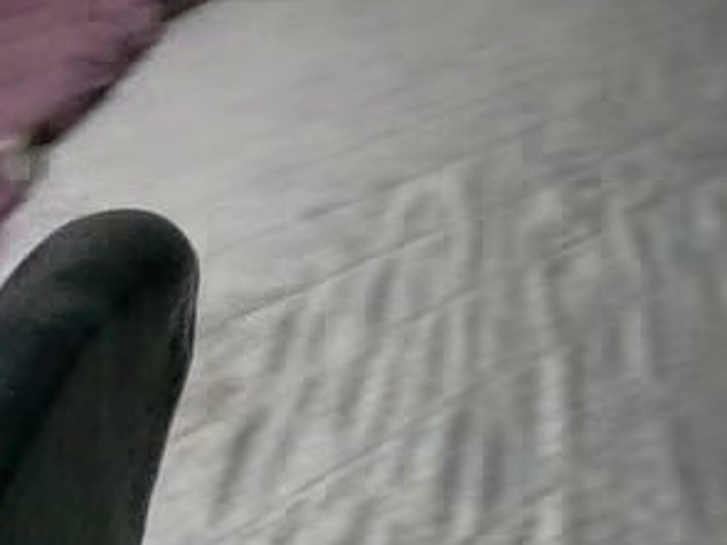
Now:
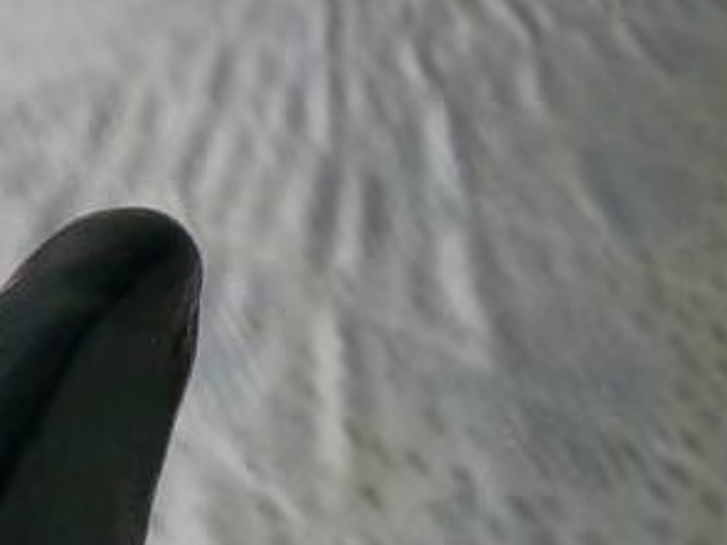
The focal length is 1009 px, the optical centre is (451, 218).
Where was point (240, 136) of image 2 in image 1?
[390, 374]
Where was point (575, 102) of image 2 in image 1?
[675, 363]
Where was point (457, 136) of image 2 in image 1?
[568, 394]
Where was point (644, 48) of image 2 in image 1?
out of view
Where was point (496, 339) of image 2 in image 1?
out of view
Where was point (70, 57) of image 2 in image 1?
[258, 265]
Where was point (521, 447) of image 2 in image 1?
out of view
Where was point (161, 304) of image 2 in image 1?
on the gripper
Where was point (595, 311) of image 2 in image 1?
out of view
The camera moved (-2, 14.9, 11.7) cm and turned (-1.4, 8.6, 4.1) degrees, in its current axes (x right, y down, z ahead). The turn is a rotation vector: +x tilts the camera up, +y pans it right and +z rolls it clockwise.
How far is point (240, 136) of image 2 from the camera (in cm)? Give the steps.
In image 1: (390, 374)
Lens distortion: small
Without the rotation = (390, 374) rotated by (1.4, -8.6, -4.1) degrees = (247, 361)
Parallax in y = 361 - 136 = 225 px
Pixels from centre = 361 - 218 = 143 px
Depth = (focal length * move down - pixels from centre * move ahead) / parallax = (1009 * 14.9 - 143 * 11.7) / 225 = (15034.1 - 1673.1) / 225 = 13361 / 225 = 59.4 cm
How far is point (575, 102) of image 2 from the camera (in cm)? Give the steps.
In image 1: (675, 363)
Lens distortion: small
Without the rotation = (675, 363) rotated by (1.4, -8.6, -4.1) degrees = (528, 324)
Parallax in y = 324 - 102 = 222 px
Pixels from centre = 324 - 218 = 106 px
Depth = (focal length * move down - pixels from centre * move ahead) / parallax = (1009 * 14.9 - 106 * 11.7) / 222 = (15034.1 - 1240.2) / 222 = 13793.9 / 222 = 62.1 cm
